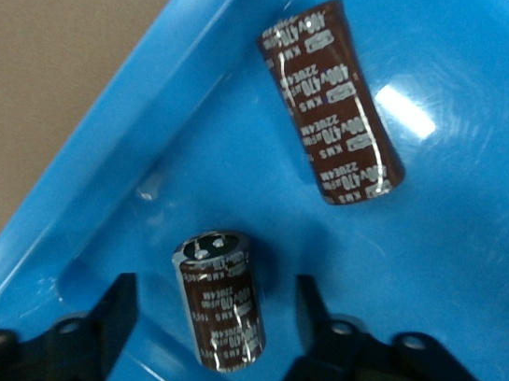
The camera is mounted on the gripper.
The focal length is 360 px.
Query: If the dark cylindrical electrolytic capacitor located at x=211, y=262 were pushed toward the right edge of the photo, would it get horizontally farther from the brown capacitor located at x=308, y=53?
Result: no
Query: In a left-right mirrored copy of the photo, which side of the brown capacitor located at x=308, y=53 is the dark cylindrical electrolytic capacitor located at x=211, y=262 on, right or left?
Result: right
